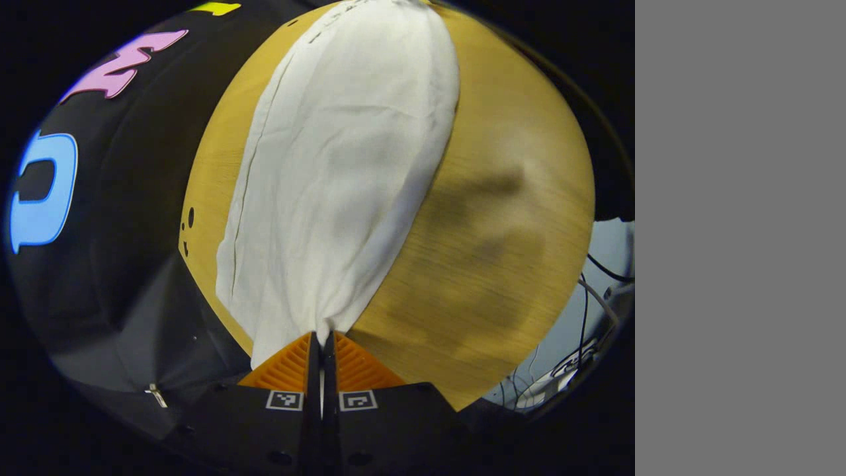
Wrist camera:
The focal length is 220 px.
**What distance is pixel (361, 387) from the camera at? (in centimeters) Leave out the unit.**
6.9

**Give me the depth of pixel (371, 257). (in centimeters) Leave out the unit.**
12.1

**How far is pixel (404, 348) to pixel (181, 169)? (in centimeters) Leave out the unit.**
65.3

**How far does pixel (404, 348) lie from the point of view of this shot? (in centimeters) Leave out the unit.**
10.7

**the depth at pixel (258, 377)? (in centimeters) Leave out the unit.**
7.8

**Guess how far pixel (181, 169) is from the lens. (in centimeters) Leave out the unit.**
48.3

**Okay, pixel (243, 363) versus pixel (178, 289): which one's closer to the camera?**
pixel (243, 363)

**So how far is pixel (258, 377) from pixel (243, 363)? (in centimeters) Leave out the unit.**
52.1

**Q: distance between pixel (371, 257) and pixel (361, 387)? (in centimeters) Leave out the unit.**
8.2

